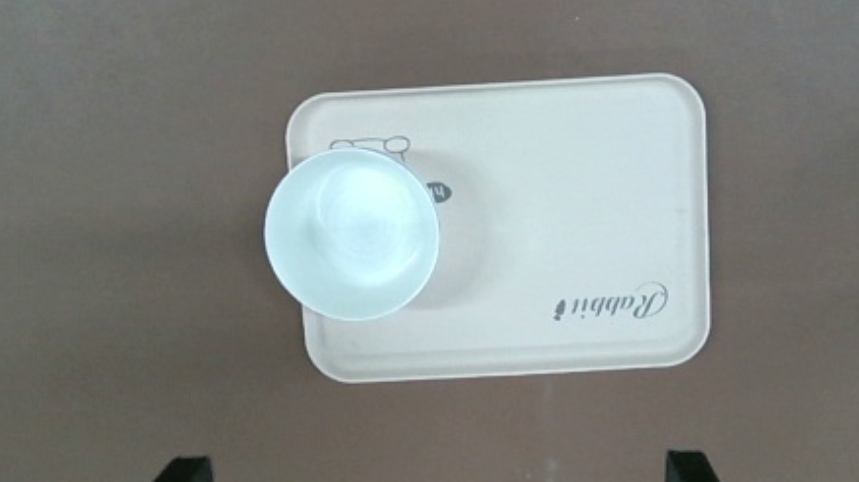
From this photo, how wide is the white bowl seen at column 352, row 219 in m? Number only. 0.119
